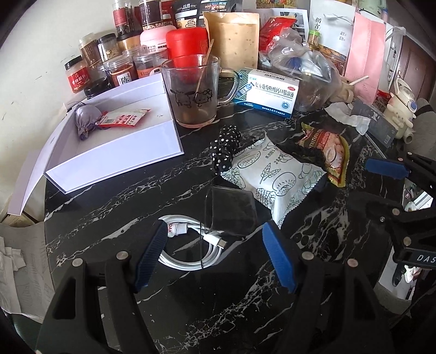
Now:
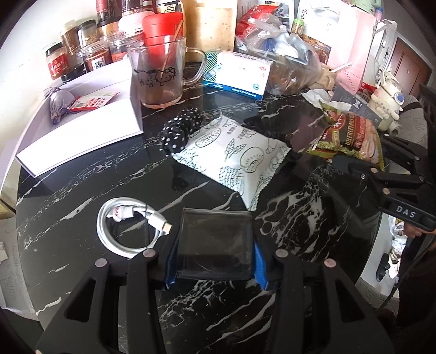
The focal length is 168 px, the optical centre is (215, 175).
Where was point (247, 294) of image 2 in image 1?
[289, 298]
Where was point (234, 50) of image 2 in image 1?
[258, 66]
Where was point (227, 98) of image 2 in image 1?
[259, 117]
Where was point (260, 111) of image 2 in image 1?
[290, 129]
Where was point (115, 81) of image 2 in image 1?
[144, 97]
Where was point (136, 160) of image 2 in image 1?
[181, 181]
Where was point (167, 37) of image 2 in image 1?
[200, 57]
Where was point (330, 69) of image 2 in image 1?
[348, 82]
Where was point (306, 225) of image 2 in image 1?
[336, 236]
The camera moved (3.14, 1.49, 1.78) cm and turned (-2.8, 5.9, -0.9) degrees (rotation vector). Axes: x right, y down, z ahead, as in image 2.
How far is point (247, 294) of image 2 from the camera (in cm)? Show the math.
Match in image 1: (289, 298)
Lens distortion: too large to triangulate
Depth ≈ 11.7 cm
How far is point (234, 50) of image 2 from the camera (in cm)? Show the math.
Match in image 1: (258, 66)
Lens distortion: too large to triangulate
Depth ≈ 34.4 cm
